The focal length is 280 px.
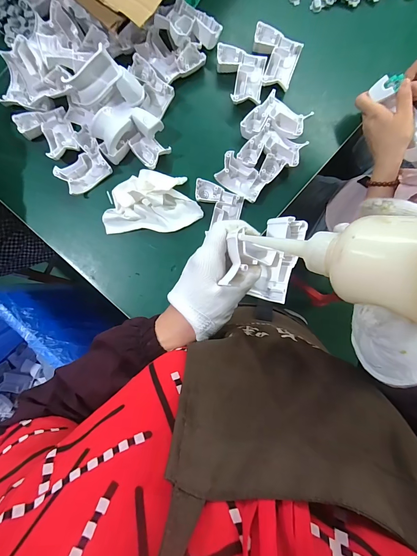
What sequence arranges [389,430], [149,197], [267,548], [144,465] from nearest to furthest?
1. [267,548]
2. [144,465]
3. [389,430]
4. [149,197]

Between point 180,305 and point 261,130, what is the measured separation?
0.41 meters

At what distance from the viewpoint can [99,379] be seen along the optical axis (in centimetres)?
27.3

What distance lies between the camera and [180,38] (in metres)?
0.48

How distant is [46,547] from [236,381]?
0.14 m

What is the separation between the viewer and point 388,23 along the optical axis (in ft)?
1.80

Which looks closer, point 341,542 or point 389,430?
point 341,542

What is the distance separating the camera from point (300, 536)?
14.2 centimetres

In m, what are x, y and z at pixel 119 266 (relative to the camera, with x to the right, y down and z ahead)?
(-0.176, -0.022, 0.556)

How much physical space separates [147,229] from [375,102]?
0.45 m

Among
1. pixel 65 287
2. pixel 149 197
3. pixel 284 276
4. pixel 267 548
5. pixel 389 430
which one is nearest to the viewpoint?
pixel 267 548

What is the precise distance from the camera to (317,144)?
55.5 cm

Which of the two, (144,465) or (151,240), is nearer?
(144,465)

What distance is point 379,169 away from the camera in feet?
1.63

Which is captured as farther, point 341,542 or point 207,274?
point 207,274

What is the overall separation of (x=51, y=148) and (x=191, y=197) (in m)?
0.28

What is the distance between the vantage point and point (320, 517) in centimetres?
15.8

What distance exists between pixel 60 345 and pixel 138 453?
47.9cm

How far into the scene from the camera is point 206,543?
0.14m

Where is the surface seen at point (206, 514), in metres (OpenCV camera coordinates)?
(-0.001, 0.129, 0.153)

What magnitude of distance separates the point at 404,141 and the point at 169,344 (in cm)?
50.3

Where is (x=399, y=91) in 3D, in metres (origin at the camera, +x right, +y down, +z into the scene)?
(0.313, -0.306, 0.460)

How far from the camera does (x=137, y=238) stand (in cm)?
54.8
